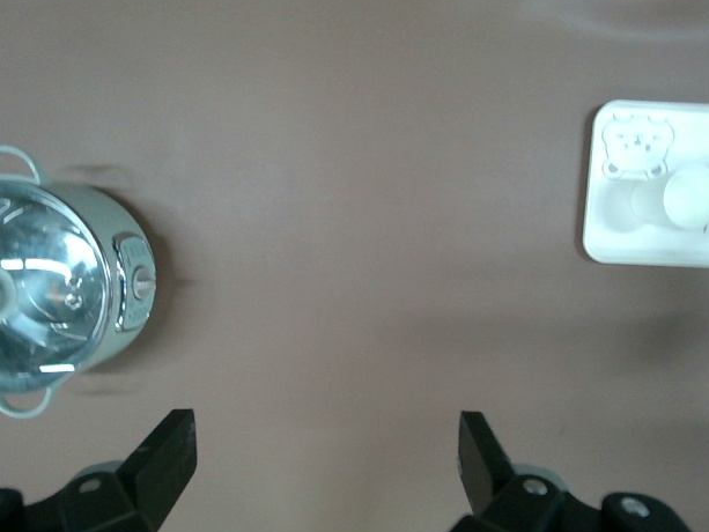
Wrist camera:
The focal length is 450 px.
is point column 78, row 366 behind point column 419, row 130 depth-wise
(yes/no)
No

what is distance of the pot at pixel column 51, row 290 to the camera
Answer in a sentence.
It's 22.3 inches away.

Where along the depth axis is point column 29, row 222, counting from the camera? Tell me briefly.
About 21.6 inches from the camera.

